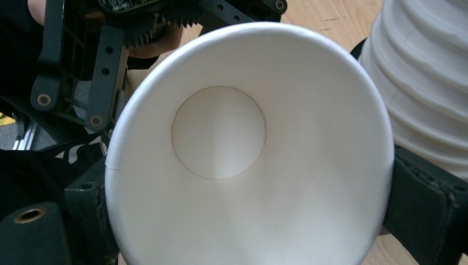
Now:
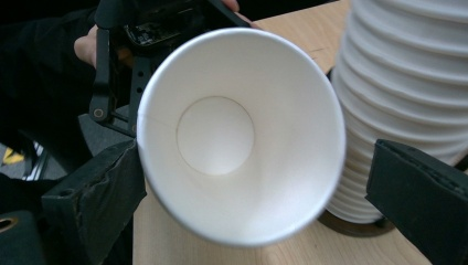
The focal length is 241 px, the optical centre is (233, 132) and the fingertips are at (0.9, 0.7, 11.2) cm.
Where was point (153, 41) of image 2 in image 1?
[130, 7]
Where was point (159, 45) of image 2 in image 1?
[139, 13]
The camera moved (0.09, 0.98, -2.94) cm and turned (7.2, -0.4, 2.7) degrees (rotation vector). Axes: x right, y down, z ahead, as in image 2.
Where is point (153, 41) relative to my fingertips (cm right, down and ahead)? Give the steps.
In image 1: (130, 7)
Lens distortion: small
With the camera's turn undone = (130, 7) rotated by (-7.2, 0.4, -2.7) degrees = (133, 48)
Disparity in x = 133 - 153 = -20 px
Pixels from centre = 133 - 233 = -100 px
Depth = (focal length * move right - pixels from centre * move ahead) / disparity = (241 * 0.09 - (-100) * (-2.94)) / (-20) = (21.69 - 294) / (-20) = -272.31 / (-20) = 13.6 cm
Right of the camera = (x - centre x) * depth / focal length = (153 - 233) * 13.6 / 241 = -4.5 cm
Down from the camera = (y - centre y) * depth / focal length = (41 - 132) * 13.6 / 241 = -5.1 cm
From the fingertips = (right, down, depth) - fingertips = (-4.5, -5.1, 13.6) - (0.9, 0.7, 11.2) = (-5.4, -5.8, 2.4) cm
Between the fingers? no
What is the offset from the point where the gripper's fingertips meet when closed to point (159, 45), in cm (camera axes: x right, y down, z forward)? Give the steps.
In image 1: (139, 13)
Lens distortion: small
With the camera's turn undone = (139, 13) rotated by (-7.2, 0.4, -2.7) degrees = (141, 53)
Disparity in x = 141 - 159 = -18 px
Pixels from centre = 141 - 233 = -92 px
Depth = (focal length * move right - pixels from centre * move ahead) / disparity = (241 * 0.09 - (-92) * (-2.94)) / (-18) = (21.69 - 270.48) / (-18) = -248.79 / (-18) = 13.8 cm
Right of the camera = (x - centre x) * depth / focal length = (159 - 233) * 13.8 / 241 = -4.2 cm
Down from the camera = (y - centre y) * depth / focal length = (45 - 132) * 13.8 / 241 = -5.0 cm
From the fingertips = (right, down, depth) - fingertips = (-4.2, -5.0, 13.8) - (0.9, 0.7, 11.2) = (-5.1, -5.7, 2.6) cm
Between the fingers? no
